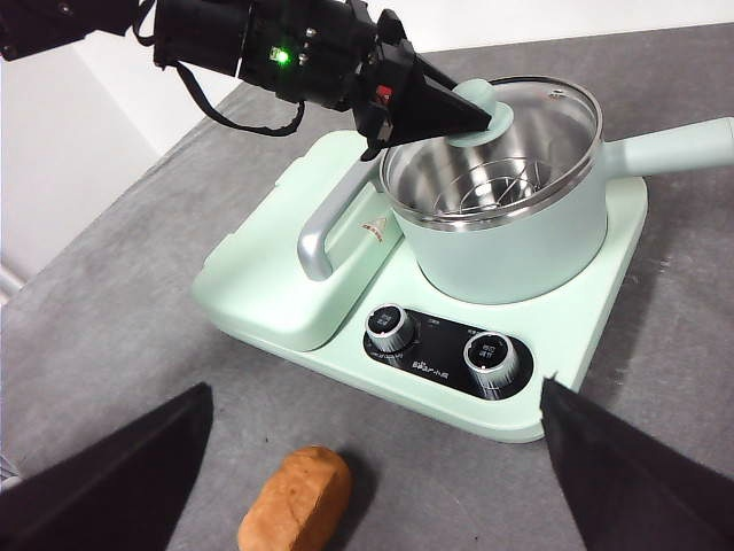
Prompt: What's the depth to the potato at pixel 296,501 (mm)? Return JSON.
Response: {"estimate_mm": 350}

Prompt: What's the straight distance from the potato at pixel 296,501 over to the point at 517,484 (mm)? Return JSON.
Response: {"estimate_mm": 149}

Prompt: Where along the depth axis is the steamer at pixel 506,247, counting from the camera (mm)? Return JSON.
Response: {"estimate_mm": 341}

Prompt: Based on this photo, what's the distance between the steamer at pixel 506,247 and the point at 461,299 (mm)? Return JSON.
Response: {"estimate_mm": 72}

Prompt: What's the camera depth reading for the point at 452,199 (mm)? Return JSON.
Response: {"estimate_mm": 415}

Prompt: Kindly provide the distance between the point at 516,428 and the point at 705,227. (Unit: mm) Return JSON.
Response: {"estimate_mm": 252}

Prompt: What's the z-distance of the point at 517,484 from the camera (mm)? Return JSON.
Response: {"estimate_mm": 349}

